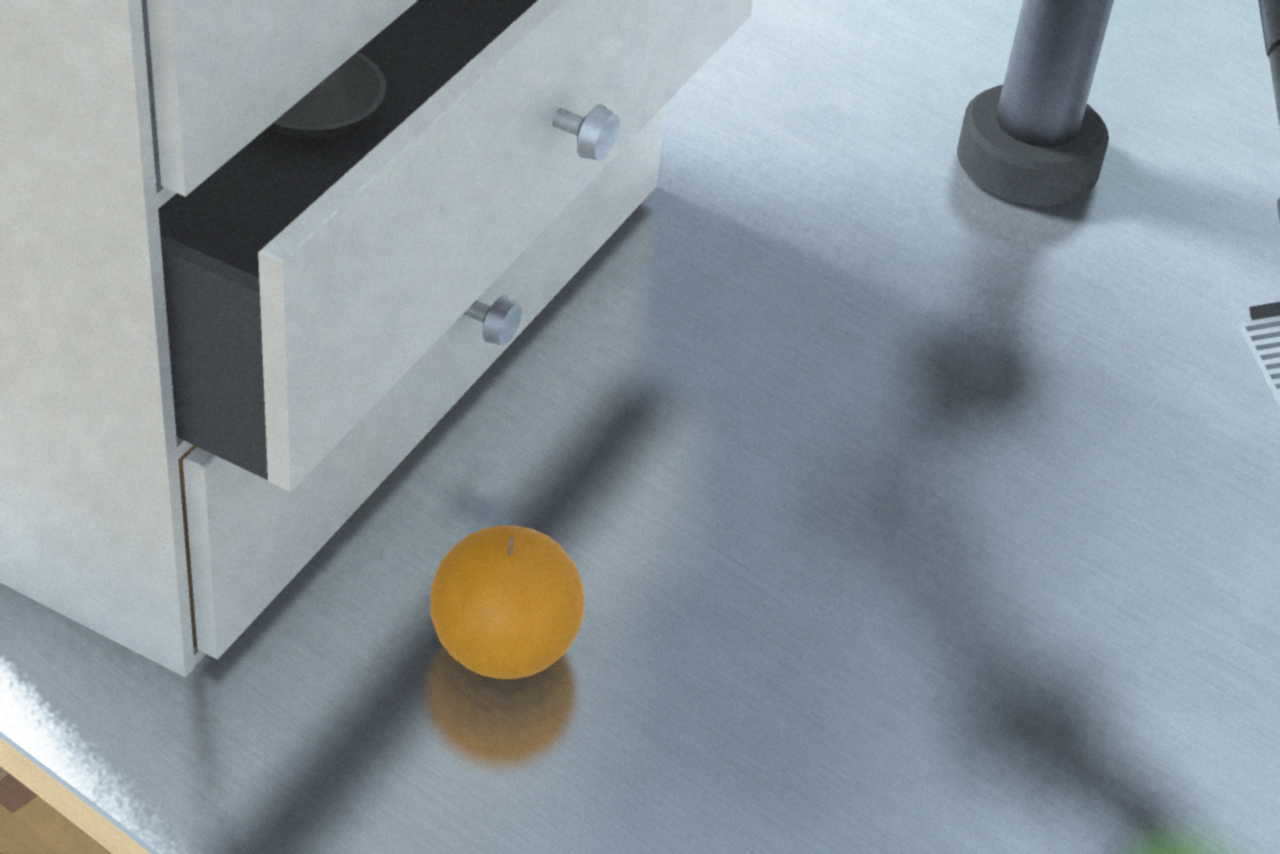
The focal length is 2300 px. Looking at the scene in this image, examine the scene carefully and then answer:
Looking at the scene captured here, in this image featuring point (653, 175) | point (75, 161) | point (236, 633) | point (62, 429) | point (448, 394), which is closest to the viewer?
point (75, 161)

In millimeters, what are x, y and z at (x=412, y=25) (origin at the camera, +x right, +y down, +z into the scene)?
(-127, -224, 1288)

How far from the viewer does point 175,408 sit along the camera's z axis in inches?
40.65

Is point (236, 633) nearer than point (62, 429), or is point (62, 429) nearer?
point (62, 429)

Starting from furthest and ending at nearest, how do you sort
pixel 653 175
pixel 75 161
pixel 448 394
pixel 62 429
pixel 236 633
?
1. pixel 653 175
2. pixel 448 394
3. pixel 236 633
4. pixel 62 429
5. pixel 75 161

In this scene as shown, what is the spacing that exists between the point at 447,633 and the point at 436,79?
1.041ft

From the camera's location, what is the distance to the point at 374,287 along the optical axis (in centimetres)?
101.8

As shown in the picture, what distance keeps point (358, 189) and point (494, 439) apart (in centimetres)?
33.1

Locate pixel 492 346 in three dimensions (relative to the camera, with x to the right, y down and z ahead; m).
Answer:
(-0.083, -0.045, 1.300)

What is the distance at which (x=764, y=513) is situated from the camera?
4.119 feet

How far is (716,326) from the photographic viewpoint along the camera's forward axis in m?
1.36

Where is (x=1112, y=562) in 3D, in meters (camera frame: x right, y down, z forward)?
(0.256, 0.074, 1.251)

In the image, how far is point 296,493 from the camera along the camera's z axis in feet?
3.75

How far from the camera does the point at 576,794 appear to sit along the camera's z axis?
1109 millimetres

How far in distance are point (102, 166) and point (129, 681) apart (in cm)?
31.0

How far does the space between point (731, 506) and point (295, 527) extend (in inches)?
9.60

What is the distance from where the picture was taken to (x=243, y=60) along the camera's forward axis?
3.070ft

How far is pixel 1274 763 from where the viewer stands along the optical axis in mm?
1159

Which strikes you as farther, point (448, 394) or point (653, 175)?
point (653, 175)

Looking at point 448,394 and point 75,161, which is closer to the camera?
point 75,161

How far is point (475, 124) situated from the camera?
3.429ft

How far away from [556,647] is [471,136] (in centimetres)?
25.5

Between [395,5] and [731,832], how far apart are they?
1.371 feet
